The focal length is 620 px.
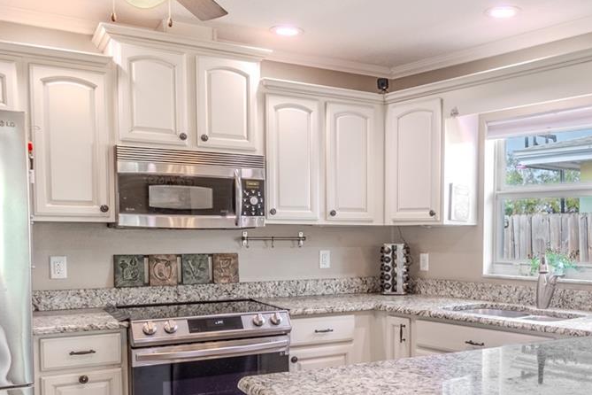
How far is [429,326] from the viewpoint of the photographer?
10.7 feet

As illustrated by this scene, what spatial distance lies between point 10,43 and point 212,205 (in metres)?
1.21

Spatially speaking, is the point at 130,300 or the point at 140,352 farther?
the point at 130,300

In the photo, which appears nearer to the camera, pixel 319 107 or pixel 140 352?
pixel 140 352

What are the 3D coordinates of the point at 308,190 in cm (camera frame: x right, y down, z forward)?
(9, -3, 385)

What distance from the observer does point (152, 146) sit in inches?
134

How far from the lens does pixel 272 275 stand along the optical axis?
4006 millimetres

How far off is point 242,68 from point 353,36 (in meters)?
0.68

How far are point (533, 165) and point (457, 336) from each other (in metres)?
1.21

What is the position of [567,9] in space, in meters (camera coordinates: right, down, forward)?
(1.40, -0.95, 3.16)

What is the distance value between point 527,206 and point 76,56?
8.56ft

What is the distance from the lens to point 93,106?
3.33m

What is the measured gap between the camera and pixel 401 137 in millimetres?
4030

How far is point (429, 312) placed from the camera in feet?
10.7

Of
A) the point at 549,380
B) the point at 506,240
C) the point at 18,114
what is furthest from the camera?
the point at 506,240

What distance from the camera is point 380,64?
434 cm

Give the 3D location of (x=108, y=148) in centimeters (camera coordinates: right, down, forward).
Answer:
(-94, -23, 335)

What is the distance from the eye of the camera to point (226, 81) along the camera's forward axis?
11.8 feet

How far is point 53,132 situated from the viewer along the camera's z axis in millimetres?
3227

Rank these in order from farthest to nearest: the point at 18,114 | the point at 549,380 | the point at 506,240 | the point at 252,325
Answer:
1. the point at 506,240
2. the point at 252,325
3. the point at 18,114
4. the point at 549,380

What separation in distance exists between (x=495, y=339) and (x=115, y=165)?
6.92 feet

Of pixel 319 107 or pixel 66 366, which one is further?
pixel 319 107

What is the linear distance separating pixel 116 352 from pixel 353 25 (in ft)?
6.94
